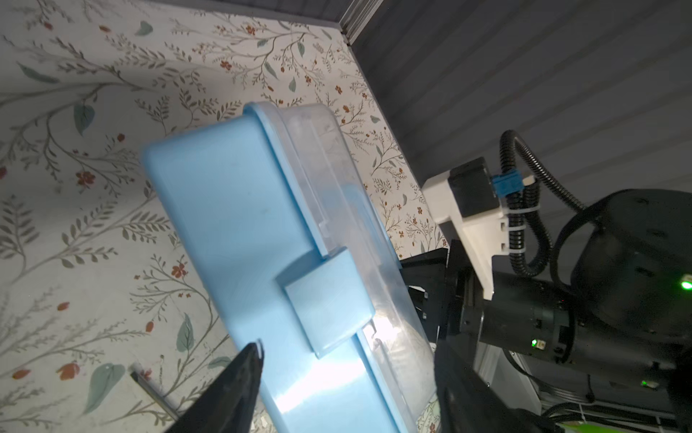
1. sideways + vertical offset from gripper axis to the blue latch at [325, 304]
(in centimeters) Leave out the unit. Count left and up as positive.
[+1.1, -2.3]
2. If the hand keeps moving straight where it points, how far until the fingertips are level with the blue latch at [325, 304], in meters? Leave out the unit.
0.048
